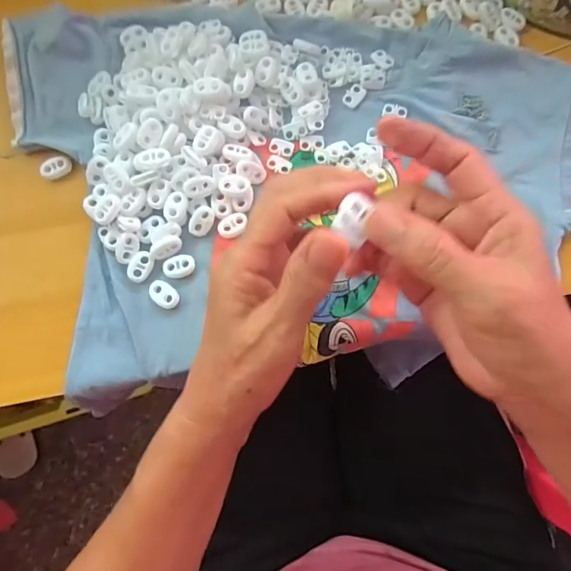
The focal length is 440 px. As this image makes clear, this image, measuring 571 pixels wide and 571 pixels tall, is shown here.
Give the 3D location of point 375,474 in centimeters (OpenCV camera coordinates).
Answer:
(8.5, 17.6, 41.9)

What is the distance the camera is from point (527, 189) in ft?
1.02

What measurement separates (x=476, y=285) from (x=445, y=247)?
2.0cm

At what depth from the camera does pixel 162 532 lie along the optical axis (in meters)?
0.26

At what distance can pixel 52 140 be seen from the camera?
1.089 feet

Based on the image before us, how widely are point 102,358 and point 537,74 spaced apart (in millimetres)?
384

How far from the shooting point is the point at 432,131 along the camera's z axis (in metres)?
0.21

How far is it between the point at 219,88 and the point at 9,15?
0.658ft

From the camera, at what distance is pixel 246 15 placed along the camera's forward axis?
330 mm

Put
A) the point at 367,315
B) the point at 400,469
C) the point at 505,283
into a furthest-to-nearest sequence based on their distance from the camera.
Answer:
the point at 400,469
the point at 367,315
the point at 505,283

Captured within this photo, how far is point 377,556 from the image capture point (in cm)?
35.7

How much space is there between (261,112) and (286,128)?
0.02 meters

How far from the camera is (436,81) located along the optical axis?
1.068 ft

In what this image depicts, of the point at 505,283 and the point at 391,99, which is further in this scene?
the point at 391,99

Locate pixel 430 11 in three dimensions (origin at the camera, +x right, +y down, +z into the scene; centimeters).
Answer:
(11.7, -22.2, 33.6)

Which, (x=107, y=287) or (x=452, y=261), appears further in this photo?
(x=107, y=287)

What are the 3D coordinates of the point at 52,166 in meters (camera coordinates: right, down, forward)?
(-0.173, -0.089, 0.331)

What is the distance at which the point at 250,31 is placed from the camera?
0.33 m

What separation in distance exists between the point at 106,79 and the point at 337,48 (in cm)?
18.1

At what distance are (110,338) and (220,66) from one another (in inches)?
8.39

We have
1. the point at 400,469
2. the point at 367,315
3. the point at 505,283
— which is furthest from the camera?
the point at 400,469

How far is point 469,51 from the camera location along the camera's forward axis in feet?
1.04
